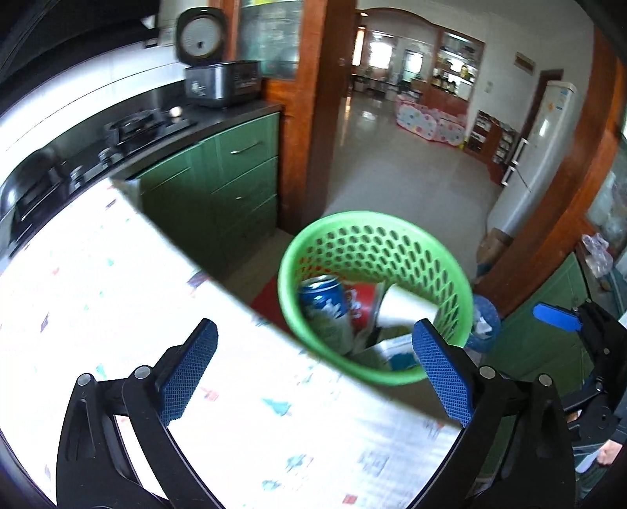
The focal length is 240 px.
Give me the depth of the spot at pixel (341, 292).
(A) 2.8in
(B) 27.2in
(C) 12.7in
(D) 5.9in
C

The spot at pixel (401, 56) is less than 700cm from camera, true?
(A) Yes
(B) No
A

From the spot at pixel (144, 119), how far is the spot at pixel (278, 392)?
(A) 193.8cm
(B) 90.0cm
B

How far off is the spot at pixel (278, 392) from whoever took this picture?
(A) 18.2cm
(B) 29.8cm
A

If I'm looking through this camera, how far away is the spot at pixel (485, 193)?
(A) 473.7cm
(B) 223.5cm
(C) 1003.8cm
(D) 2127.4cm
B

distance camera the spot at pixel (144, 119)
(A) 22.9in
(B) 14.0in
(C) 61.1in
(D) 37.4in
A

